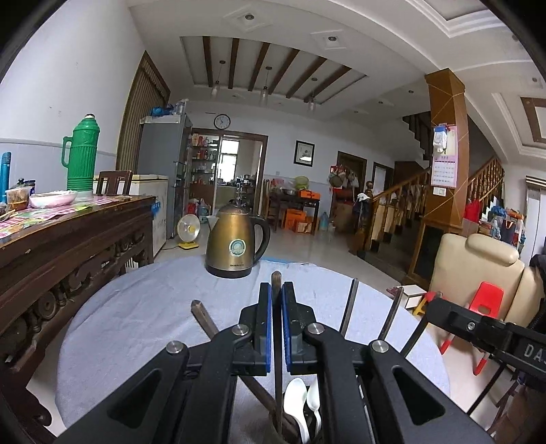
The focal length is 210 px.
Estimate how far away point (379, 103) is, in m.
3.19
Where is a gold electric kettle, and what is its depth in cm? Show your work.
Location: (230, 256)
Edges: (236, 277), (239, 206)
Apparent size = sqrt((239 - 236)^2 + (277 - 206)^2) = 71 px
Physical size ≈ 22.2 cm
Distance = focal length * physical size / apparent size = 210 * 22.2 / 71 = 65.7 cm
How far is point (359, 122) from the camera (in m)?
4.52
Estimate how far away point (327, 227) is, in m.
4.89
